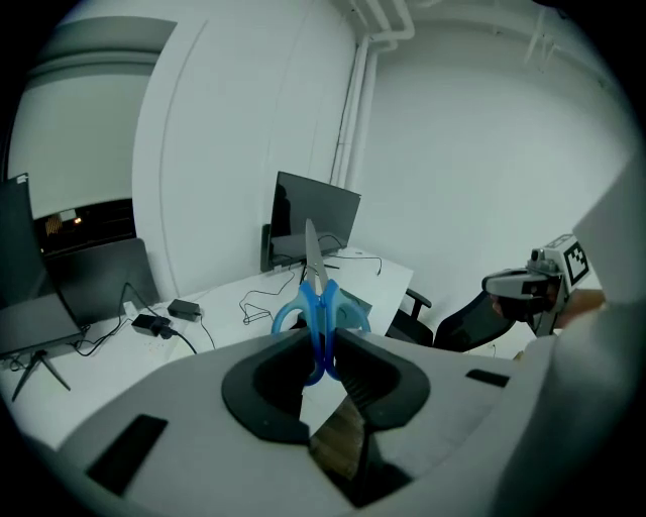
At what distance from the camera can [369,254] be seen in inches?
51.53

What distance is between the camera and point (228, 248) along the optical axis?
0.630 m

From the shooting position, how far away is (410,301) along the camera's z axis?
1305 mm

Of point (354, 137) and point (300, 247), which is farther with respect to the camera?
point (354, 137)

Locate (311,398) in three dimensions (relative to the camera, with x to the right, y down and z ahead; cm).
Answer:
(-2.5, 32.5, 27.4)

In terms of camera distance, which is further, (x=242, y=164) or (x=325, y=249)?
(x=325, y=249)

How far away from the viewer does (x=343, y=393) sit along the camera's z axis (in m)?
0.295

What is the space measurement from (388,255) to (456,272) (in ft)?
1.947

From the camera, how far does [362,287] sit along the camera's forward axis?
783 millimetres

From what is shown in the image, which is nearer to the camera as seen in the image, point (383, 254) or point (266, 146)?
point (266, 146)

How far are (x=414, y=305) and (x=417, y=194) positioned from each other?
0.879 m

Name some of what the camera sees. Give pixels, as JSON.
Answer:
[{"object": "box", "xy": [355, 302]}, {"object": "scissors", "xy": [320, 308]}]

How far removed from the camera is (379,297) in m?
0.722

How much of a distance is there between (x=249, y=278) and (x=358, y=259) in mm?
806

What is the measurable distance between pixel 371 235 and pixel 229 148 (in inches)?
46.76

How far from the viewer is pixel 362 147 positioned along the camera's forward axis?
3.554ft

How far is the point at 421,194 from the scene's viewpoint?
1.008 meters

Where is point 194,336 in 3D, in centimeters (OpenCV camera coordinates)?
(-37.1, 23.3, 33.3)
